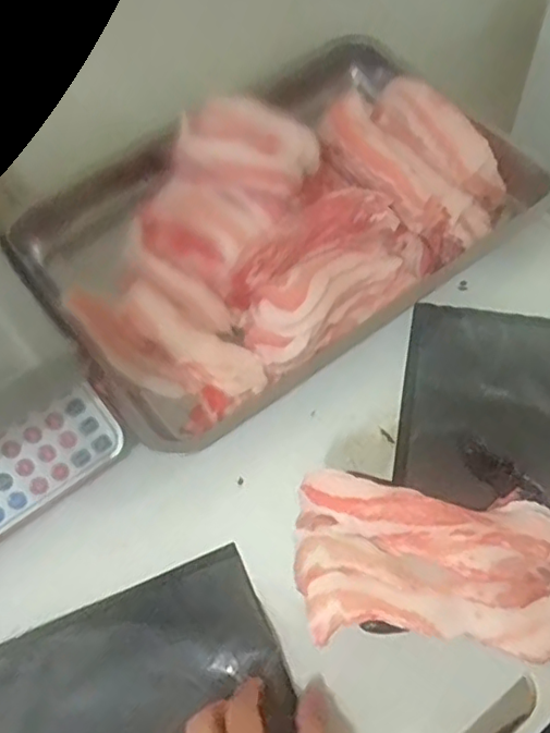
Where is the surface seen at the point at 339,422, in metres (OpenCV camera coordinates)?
(0.057, 0.050, 0.588)

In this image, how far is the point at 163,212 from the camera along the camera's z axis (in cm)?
68.0

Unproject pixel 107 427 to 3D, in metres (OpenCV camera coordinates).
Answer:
(-0.136, 0.050, 0.541)

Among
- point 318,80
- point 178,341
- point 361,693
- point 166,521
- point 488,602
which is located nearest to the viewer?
point 488,602

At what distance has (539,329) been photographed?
24.25 inches

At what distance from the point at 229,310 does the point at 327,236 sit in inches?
4.57

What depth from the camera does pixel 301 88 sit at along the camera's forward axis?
86.8 cm

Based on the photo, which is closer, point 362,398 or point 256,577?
point 256,577

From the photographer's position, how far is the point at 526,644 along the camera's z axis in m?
0.405

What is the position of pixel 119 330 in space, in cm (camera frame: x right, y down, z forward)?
(-15.0, -3.4, 64.4)

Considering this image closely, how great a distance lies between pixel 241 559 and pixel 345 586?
126 millimetres

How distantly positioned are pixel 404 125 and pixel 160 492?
0.434 m

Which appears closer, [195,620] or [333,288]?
[195,620]

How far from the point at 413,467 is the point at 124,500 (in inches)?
9.77

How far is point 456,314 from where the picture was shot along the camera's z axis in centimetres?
62.9

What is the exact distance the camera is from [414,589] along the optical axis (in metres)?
0.421

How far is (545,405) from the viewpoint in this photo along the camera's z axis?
57.6cm

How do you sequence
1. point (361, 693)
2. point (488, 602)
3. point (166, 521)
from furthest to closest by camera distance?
1. point (166, 521)
2. point (361, 693)
3. point (488, 602)

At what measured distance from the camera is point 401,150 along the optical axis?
25.67 inches

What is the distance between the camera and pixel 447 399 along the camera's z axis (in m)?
0.579

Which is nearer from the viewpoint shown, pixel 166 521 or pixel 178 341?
pixel 166 521

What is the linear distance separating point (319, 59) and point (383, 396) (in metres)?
0.472

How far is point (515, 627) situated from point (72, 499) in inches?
14.62
